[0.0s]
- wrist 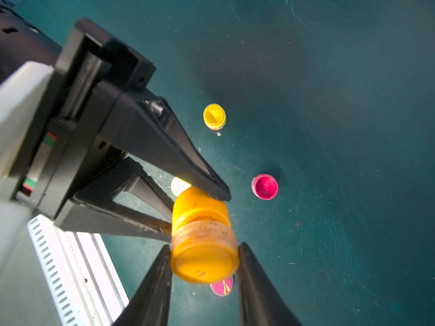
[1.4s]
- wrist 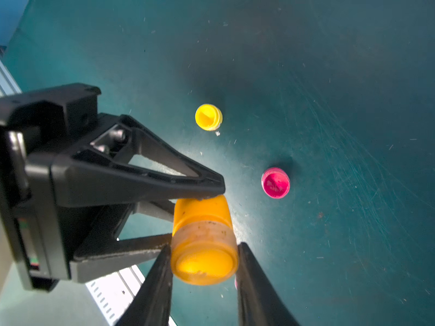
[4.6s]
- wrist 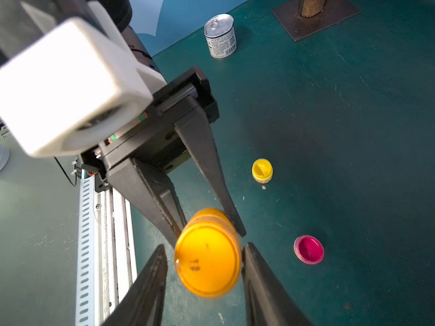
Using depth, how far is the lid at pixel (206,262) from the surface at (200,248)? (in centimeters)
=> 0.6 cm
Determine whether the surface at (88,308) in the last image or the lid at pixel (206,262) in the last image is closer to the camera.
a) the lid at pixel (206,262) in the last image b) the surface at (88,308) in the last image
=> a)
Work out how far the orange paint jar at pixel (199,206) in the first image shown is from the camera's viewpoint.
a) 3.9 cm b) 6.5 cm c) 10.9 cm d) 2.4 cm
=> c)
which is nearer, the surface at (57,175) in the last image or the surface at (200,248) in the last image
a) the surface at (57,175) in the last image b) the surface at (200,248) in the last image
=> b)
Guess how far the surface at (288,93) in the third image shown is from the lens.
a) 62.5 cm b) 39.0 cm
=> b)
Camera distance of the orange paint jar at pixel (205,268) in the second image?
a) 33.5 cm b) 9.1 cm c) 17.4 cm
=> b)
